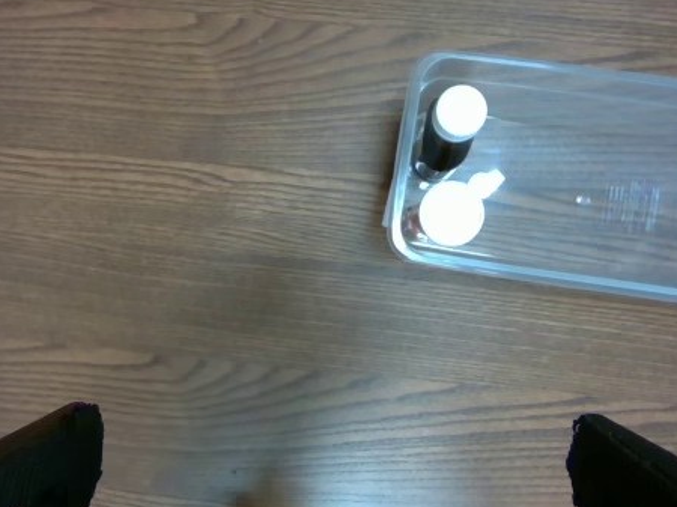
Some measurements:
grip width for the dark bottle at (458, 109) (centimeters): 3.1
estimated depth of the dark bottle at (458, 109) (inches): 11.2
